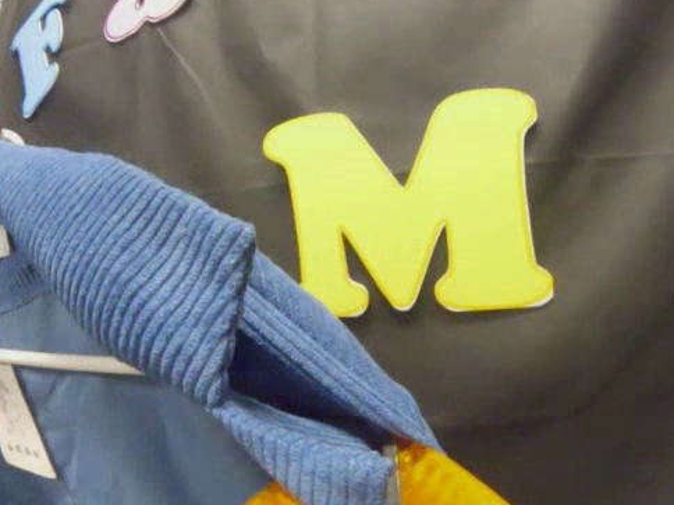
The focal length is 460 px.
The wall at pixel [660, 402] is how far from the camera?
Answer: Roughly 46.8 centimetres
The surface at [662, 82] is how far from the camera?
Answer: Roughly 40.9 centimetres
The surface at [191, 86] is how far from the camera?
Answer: Roughly 63.4 centimetres
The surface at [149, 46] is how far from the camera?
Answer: Roughly 65.4 centimetres
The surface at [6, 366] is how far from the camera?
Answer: Roughly 19.7 centimetres
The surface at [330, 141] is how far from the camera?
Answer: Roughly 56.5 centimetres
